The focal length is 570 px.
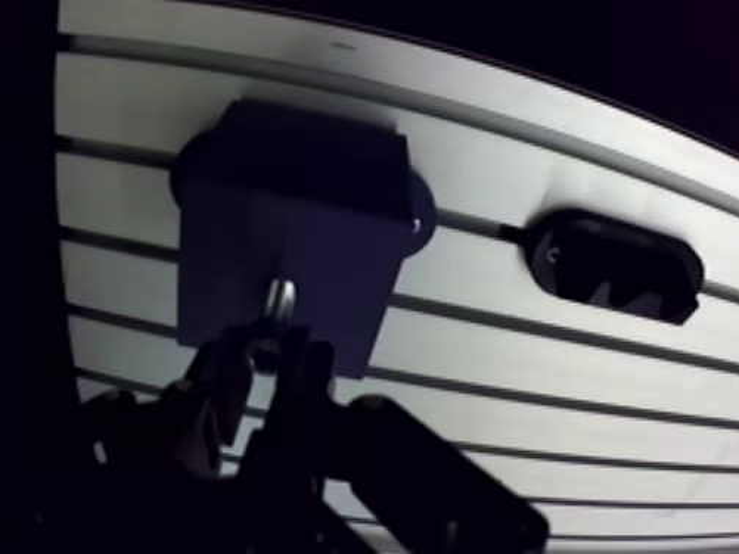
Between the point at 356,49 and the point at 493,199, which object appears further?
the point at 493,199

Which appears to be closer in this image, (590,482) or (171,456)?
(171,456)

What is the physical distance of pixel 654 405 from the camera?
1.079 feet

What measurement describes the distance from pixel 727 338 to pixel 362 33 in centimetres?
27.7

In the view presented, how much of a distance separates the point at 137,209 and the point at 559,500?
1.154 ft

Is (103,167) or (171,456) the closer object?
(171,456)

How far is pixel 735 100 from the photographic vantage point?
8.79 inches

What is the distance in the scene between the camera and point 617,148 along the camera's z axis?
0.238 meters

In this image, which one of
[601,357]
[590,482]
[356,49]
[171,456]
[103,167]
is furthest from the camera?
[590,482]

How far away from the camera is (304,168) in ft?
0.627

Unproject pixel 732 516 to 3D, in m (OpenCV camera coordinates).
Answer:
(0.344, 0.224, 0.418)

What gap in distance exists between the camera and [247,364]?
16.4 cm

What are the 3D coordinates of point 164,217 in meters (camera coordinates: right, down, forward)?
(-0.099, -0.029, 0.260)

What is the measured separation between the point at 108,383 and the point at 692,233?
0.351 meters

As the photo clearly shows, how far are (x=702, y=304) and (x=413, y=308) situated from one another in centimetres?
17.0

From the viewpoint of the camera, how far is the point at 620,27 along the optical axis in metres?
0.210

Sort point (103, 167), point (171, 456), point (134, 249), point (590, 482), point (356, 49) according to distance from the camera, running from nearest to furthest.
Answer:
point (171, 456)
point (356, 49)
point (103, 167)
point (134, 249)
point (590, 482)

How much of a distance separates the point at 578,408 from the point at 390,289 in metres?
0.202

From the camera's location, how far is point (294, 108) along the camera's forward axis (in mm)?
230

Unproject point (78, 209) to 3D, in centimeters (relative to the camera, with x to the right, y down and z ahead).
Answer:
(-14.6, -3.4, 25.6)

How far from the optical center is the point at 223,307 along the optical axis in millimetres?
199

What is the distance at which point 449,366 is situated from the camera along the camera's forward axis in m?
0.308
